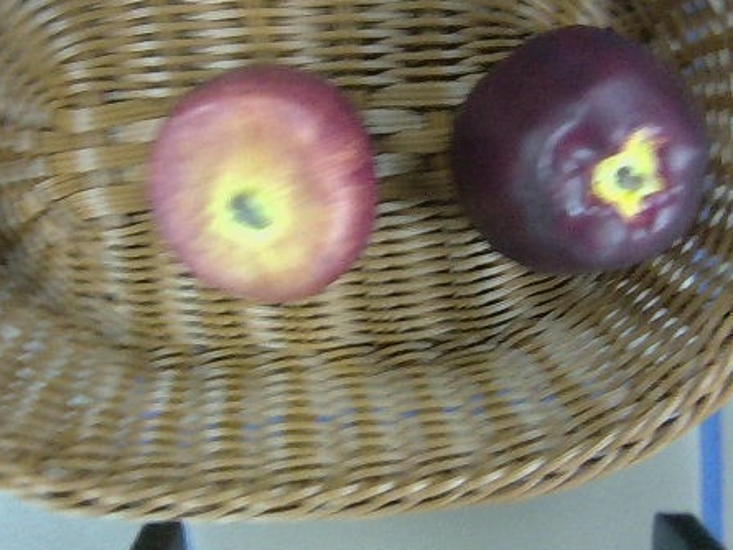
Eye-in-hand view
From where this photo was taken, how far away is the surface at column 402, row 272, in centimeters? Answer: 29.9 cm.
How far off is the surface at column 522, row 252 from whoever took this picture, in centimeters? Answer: 24.4 cm.
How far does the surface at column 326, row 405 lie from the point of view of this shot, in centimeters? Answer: 29.0 cm.
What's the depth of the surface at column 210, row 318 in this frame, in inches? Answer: 11.9 in.
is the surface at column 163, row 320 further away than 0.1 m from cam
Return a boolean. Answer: True
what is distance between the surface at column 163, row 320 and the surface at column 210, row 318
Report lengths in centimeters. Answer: 1.8 cm.
